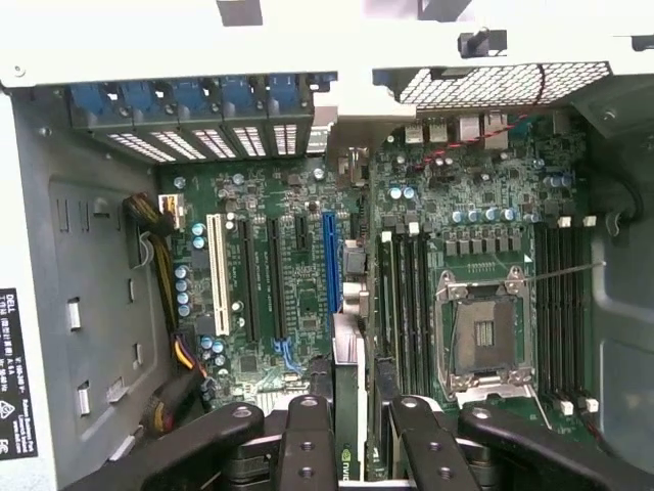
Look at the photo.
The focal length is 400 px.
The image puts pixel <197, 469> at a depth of 8.6 centimetres.
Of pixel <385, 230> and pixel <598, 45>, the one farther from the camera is pixel <385, 230>.
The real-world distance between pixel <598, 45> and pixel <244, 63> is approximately 13.5 centimetres.
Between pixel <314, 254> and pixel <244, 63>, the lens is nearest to pixel <244, 63>.
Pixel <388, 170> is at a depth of 29.9 centimetres.
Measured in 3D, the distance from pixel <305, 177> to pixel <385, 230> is 7.2 centimetres.
